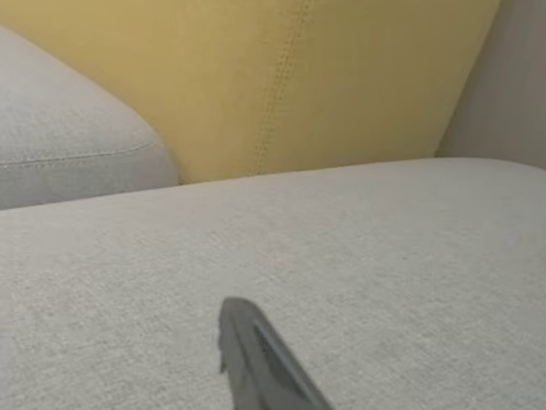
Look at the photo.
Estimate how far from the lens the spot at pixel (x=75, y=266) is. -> 27.5 centimeters
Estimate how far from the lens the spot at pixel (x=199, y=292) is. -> 27.8 centimeters
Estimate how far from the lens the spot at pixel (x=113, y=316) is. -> 24.6 centimeters
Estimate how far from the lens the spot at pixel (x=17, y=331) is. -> 22.0 centimeters
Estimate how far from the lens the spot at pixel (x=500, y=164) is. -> 65.6 centimeters
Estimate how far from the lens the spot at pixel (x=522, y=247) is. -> 42.1 centimeters
